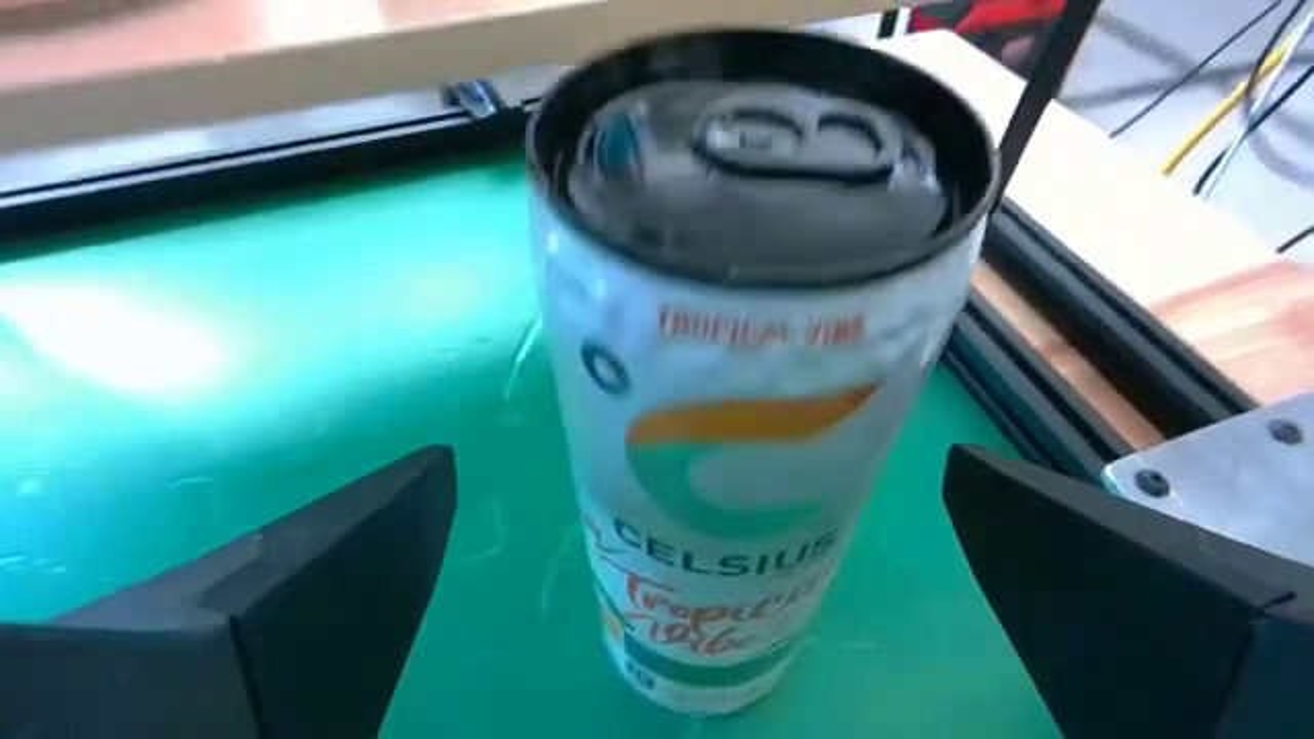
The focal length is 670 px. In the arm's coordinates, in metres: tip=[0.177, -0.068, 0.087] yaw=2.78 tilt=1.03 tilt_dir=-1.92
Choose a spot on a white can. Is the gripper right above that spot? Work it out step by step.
White can: at (758, 370)
Where the gripper would land: (721, 481)
Error right in the image: about 0.002 m
Error up in the image: about -0.007 m (as if seen from straight overhead; perspective puts the point's pixel above the landing spot)
Image right, in the arm's axes = (cos(yaw), sin(yaw)) = (cos(2.78), sin(2.78)) = (-0.935, 0.354)
Image up, in the arm's axes = (-sin(yaw), cos(yaw)) = (-0.354, -0.935)
Move = error right * image right + error up * image up = 0.002 * (-0.935, 0.354) + (-0.007) * (-0.354, -0.935) = (0.001, 0.007) m
New position = tip + move = (0.177, -0.068) + (0.001, 0.007) = (0.178, -0.061) m
Distance to move = sqrt(0.001^2 + 0.007^2) = 0.007 m
Lined up (within 0.02 m)? 0.007 < 0.02, so yes
